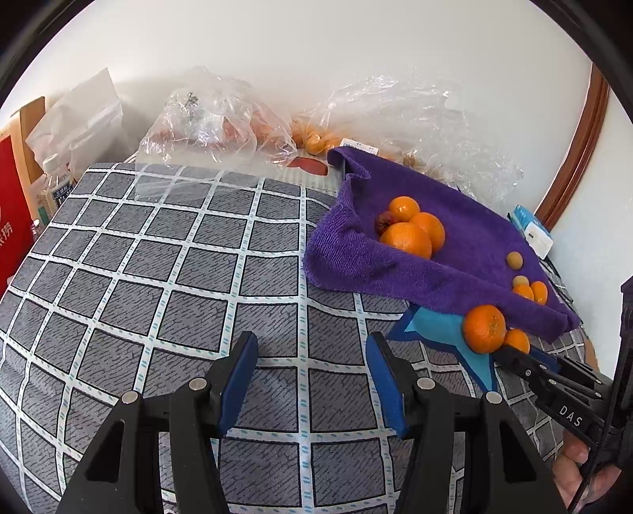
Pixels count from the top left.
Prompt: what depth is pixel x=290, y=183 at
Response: 25.9 cm

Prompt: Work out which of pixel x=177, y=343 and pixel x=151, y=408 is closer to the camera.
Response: pixel x=151, y=408

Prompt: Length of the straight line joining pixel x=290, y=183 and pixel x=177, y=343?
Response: 20.8 cm

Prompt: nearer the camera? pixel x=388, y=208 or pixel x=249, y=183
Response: pixel x=249, y=183

